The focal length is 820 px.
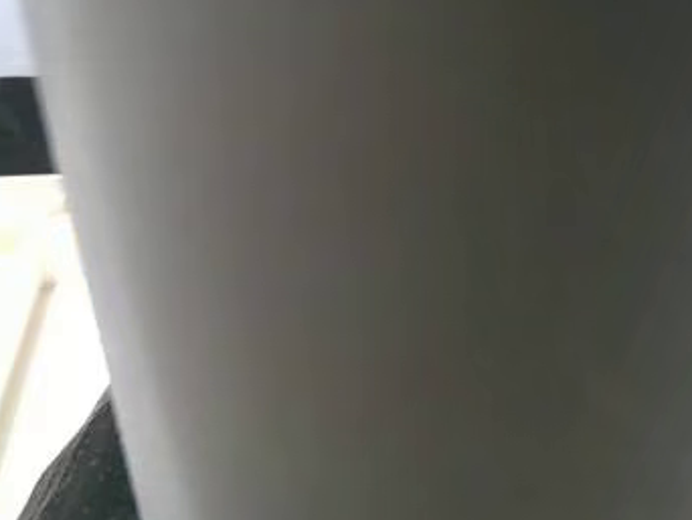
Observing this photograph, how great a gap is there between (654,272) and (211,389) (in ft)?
0.095

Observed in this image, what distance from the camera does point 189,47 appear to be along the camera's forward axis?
4.6 centimetres

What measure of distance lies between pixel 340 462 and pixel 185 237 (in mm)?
18

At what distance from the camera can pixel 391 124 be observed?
0.144 feet

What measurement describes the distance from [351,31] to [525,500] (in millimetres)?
32

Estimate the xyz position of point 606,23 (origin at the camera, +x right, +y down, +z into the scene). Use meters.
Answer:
(0.013, -0.012, 0.040)

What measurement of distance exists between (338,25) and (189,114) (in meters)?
0.011

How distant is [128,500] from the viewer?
0.209 feet

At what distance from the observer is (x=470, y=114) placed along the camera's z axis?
4.3 centimetres

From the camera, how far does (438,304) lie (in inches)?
1.90

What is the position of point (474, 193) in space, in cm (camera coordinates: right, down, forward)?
(0.7, -0.4, 4.5)

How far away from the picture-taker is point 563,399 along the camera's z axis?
5.1 centimetres

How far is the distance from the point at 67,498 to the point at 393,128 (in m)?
0.040

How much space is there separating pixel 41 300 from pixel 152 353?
286 mm

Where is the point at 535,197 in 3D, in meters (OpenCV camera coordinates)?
(0.010, -0.003, 0.044)

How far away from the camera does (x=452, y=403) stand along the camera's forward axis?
0.051 m

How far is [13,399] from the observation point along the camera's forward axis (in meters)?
0.280

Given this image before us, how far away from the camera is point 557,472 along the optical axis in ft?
0.175
